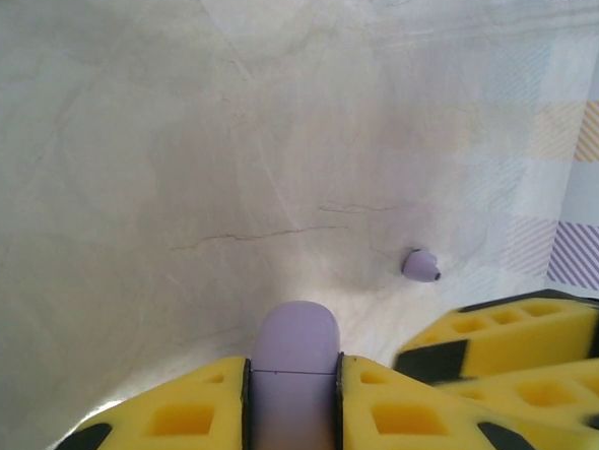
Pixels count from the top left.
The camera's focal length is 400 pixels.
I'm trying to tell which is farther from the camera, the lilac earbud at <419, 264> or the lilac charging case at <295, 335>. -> the lilac earbud
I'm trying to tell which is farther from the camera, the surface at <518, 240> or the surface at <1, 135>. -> the surface at <518, 240>
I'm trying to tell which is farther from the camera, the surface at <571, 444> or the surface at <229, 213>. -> the surface at <229, 213>
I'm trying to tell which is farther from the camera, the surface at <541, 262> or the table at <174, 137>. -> the surface at <541, 262>
